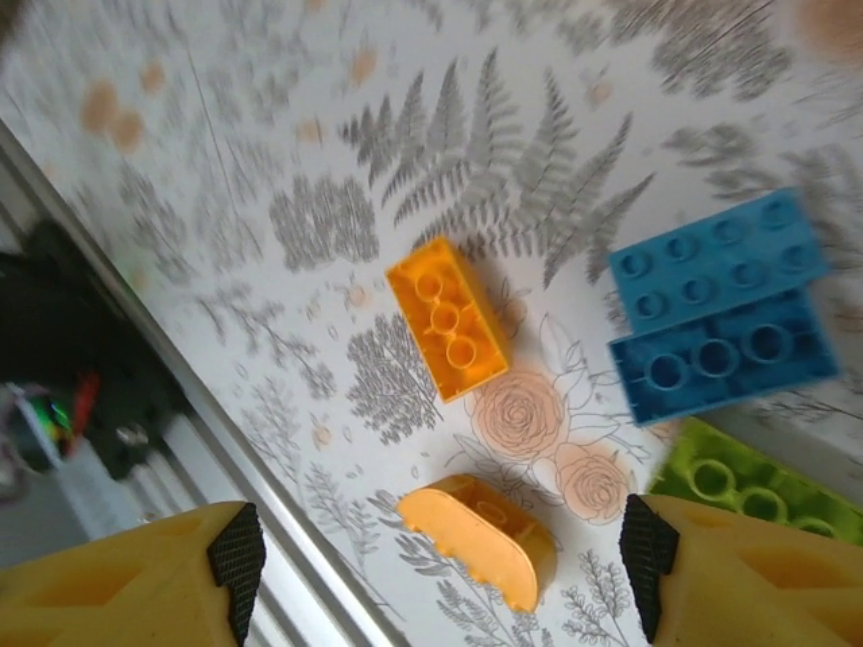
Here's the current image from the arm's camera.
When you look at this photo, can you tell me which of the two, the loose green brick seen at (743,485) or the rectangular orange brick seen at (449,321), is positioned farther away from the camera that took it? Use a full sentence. From the camera's viewpoint, the farther of the loose green brick seen at (743,485) and the rectangular orange brick seen at (449,321) is the rectangular orange brick.
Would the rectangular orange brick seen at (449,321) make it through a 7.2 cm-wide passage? yep
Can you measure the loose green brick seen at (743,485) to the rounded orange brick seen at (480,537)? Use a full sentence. The loose green brick seen at (743,485) and the rounded orange brick seen at (480,537) sit about 9.1 cm from each other.
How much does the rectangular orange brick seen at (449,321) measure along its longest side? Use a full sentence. The physical length of the rectangular orange brick seen at (449,321) comes to roughly 6.3 cm.
